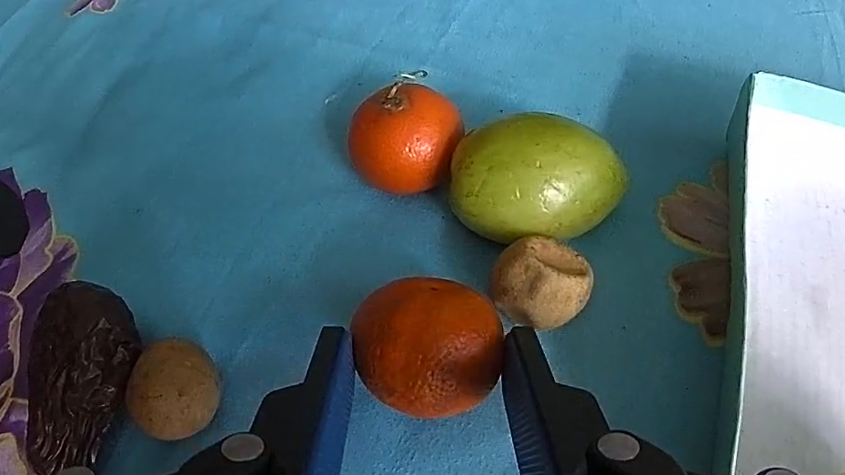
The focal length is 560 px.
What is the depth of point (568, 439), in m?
0.079
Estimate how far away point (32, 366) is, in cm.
11.4
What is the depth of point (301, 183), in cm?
17.6
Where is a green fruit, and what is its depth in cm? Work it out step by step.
Location: (533, 171)
Endpoints: (535, 113), (541, 235)
Apparent span = √((541 - 535)² + (235 - 113)²) = 122 px
Physical span ≈ 3.3 cm
Distance = focal length × physical span / apparent span = 560 × 3.3 / 122 = 15.1 cm
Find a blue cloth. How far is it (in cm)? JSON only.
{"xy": [164, 65], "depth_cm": 22.0}
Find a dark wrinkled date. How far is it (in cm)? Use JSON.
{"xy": [84, 352], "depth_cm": 11.6}
